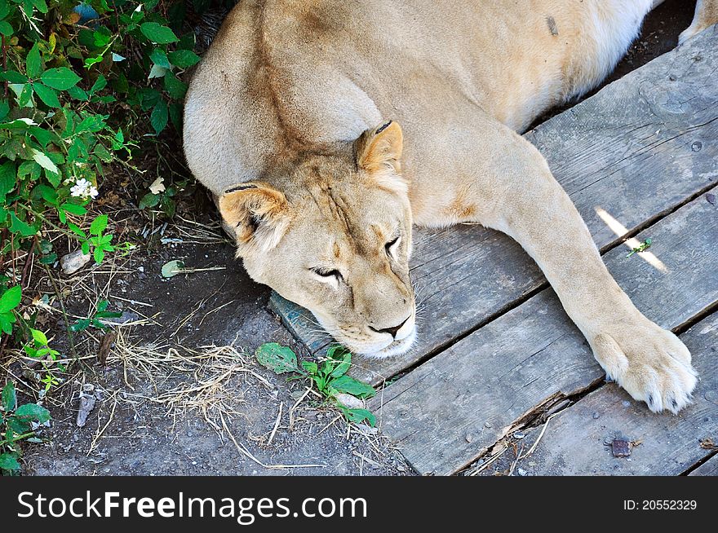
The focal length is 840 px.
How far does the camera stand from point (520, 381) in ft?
9.68

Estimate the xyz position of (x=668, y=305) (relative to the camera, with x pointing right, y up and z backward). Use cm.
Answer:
(114, -14, -309)

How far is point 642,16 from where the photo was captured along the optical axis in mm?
4211

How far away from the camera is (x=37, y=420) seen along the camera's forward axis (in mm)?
2824

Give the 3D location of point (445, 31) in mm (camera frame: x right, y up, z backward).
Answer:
(371, 1014, -3615)

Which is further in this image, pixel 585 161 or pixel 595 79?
pixel 595 79

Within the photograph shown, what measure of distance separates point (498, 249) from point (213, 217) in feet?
4.02

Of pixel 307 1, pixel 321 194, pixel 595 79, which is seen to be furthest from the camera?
pixel 595 79

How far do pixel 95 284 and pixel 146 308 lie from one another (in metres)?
0.23

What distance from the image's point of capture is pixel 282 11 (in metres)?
3.19

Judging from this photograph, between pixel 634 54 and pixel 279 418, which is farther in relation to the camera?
pixel 634 54

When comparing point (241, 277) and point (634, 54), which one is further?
point (634, 54)

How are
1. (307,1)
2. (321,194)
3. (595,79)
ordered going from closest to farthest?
1. (321,194)
2. (307,1)
3. (595,79)

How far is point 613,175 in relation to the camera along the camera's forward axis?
3.46 metres

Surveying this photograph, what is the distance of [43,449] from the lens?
2.80 metres

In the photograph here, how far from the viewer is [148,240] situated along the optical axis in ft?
11.5

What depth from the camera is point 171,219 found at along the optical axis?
357cm

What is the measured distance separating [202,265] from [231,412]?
790 millimetres

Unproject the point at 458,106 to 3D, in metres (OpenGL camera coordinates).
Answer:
(0.39, 0.63, -3.31)

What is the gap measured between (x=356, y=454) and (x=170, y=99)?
1788 mm

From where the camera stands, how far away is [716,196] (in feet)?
11.0

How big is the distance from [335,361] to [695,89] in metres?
2.04

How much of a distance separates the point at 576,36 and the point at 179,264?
2.18m
